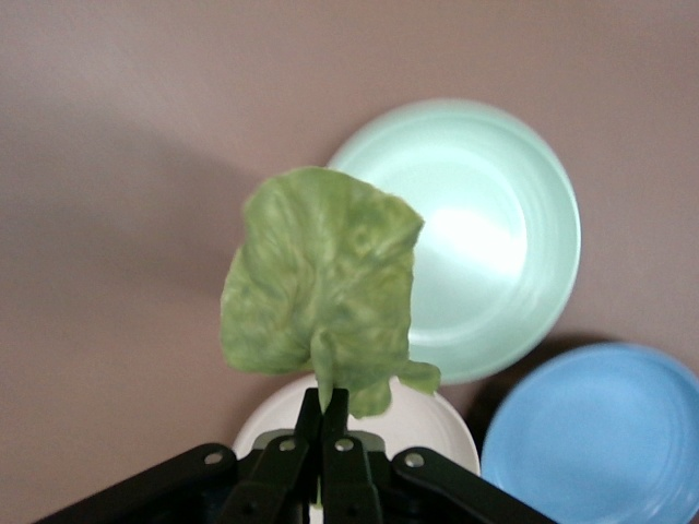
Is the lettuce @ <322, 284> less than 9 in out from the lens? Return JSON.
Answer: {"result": true}
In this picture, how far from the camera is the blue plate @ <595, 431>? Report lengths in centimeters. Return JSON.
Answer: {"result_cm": 35.0}
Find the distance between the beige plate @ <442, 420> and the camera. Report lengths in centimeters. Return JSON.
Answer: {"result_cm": 32.9}
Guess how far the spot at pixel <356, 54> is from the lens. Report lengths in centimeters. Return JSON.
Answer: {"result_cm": 29.8}
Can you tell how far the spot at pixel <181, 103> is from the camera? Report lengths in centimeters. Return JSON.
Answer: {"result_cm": 29.6}
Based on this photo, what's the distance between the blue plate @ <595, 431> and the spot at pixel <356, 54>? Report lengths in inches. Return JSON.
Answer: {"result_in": 14.0}
